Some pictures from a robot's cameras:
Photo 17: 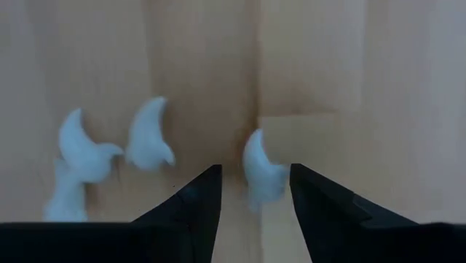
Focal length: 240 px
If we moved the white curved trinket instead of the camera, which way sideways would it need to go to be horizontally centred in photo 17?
right

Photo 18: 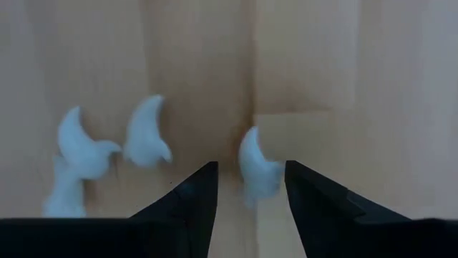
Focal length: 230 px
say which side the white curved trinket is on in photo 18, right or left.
left

